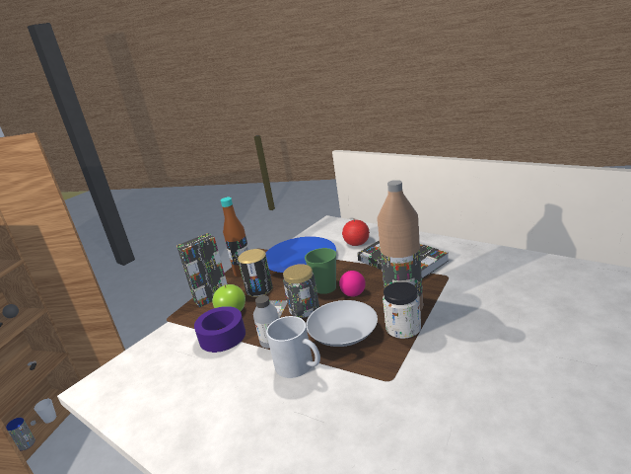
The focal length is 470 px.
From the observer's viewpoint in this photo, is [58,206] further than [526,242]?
Yes

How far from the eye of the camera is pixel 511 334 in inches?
38.33

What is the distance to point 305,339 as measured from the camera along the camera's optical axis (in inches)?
36.46

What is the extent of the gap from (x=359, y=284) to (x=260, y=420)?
415 mm

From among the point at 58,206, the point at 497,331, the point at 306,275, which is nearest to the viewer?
the point at 497,331

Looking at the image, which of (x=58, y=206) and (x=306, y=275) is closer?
(x=306, y=275)

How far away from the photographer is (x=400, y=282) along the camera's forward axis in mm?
1020

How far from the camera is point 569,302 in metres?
1.037

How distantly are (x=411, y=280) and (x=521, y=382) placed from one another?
0.976ft

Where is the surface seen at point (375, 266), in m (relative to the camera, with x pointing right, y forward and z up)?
(0.164, 1.294, -0.080)

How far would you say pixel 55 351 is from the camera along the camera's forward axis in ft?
6.825

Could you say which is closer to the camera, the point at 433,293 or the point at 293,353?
the point at 293,353

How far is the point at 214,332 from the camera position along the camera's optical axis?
3.452 feet

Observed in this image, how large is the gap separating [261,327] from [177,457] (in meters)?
0.305

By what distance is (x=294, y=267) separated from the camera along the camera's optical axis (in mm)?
1133

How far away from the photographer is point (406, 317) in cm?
98.0

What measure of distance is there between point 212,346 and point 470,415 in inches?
22.11

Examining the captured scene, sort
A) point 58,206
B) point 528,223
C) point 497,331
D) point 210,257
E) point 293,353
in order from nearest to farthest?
point 293,353
point 497,331
point 210,257
point 528,223
point 58,206

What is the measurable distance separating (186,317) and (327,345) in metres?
0.420

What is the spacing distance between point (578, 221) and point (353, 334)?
27.24 inches

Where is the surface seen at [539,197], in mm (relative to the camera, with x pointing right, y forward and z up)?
(610, 1278, 106)

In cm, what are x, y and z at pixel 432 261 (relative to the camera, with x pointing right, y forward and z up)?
(30.6, 123.2, -6.3)

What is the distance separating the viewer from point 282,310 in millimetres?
1174
